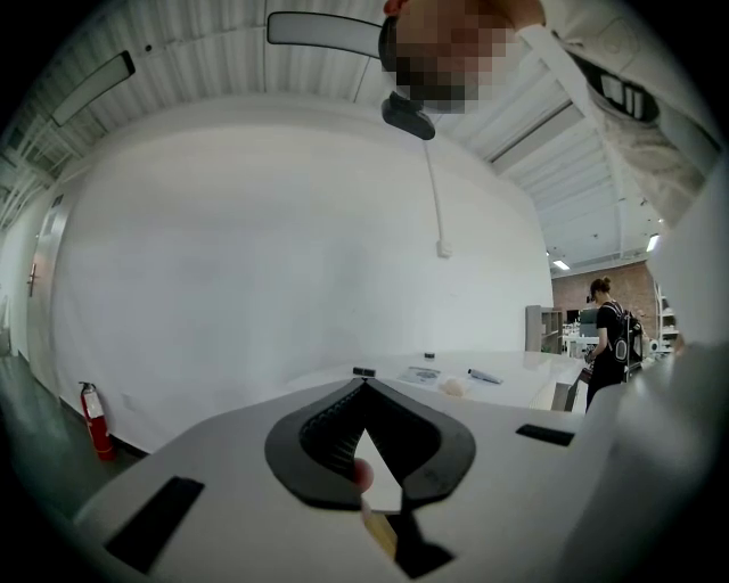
At what distance from the camera does point 353,177 appear?
A) 225 mm
B) 118 mm
C) 431 mm
D) 823 mm
Answer:
D
Out of point 472,273 and point 281,289, which one is the farther away?
A) point 472,273
B) point 281,289
Answer:
A
Please report the distance between the lens and point 351,346.
A) 715 mm
B) 1173 mm
C) 436 mm
Answer:
A
Depth estimate for point 374,338, please.
A) 1953 mm
B) 750 mm
C) 3153 mm
D) 1210 mm
Answer:
B
Point 221,345 is how far from the camera?
A) 260 mm
B) 1202 mm
C) 2584 mm
D) 559 mm
Answer:
D
For this image, determine the depth of point 277,211.
A) 249 mm
B) 687 mm
C) 414 mm
D) 1143 mm
Answer:
B
